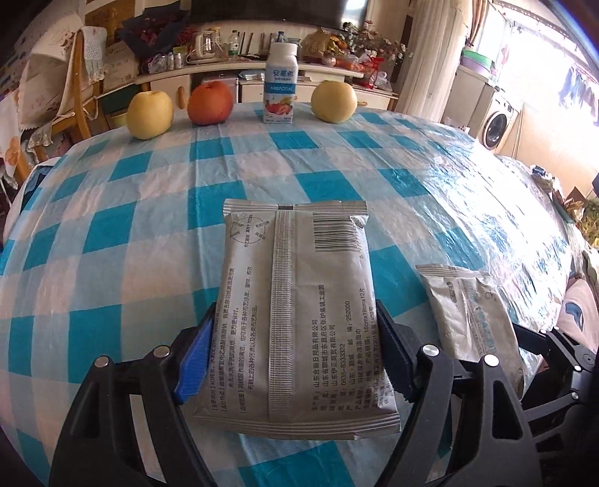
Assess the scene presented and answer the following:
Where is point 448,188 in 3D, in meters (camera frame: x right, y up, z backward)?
(0.226, 0.084, -0.279)

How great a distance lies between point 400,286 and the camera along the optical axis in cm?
16.3

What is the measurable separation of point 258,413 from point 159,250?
137 mm

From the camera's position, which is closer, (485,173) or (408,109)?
(485,173)

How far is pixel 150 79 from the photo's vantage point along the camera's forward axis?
845 millimetres

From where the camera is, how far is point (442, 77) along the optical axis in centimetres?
110.7

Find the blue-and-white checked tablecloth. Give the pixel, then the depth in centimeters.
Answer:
[149,224], 17.1 centimeters

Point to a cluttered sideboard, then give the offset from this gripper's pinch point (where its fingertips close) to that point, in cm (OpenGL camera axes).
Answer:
[243, 67], offset (-30.4, 106.9, -89.3)

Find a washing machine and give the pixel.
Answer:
(496, 125)

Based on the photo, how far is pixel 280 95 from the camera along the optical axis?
0.296 m

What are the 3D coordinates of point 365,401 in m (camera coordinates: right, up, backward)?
(0.030, -0.069, -0.081)

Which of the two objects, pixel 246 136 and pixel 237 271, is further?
pixel 246 136

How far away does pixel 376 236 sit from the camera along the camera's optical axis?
19.4cm

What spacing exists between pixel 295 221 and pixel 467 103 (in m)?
2.489

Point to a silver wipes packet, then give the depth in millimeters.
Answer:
[295,311], 102 millimeters

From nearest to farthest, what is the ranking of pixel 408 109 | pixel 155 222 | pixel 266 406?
1. pixel 266 406
2. pixel 155 222
3. pixel 408 109

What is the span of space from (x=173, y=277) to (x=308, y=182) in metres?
0.157

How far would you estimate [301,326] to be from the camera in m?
0.098

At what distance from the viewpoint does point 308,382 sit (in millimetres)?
84

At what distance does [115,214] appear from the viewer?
0.570ft

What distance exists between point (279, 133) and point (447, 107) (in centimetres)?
234.1
